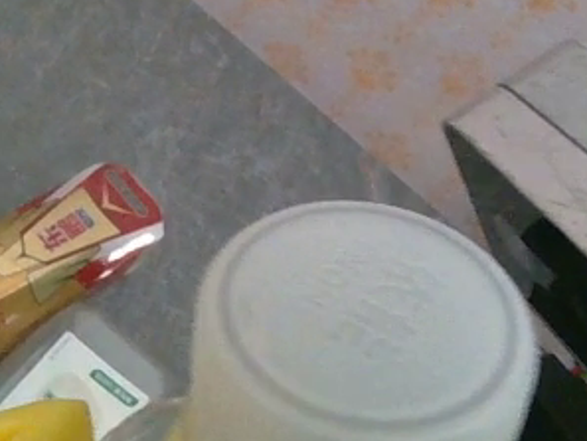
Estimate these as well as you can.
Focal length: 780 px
Give the depth of the white cap @ (360, 362) relative to the camera.
(A) 13.9 cm (B) 27.5 cm (C) 7.0 cm
C
What distance is the orange-label bottle @ (22, 273) from the camera at?
(A) 202.3 cm (B) 435.4 cm (C) 43.7 cm (D) 94.0 cm
C
Point (226, 127) and point (121, 408): which one is nearer to the camera?
(A) point (121, 408) (B) point (226, 127)
A
How far apart are the white cap @ (360, 362) and point (226, 127) in real space, point to point?
(A) 29.8 cm (B) 61.8 cm (C) 14.4 cm (D) 128.3 cm
B
what depth is point (382, 269) at
(A) 11.9 cm (B) 5.1 cm (C) 3.3 cm (D) 7.8 cm
D
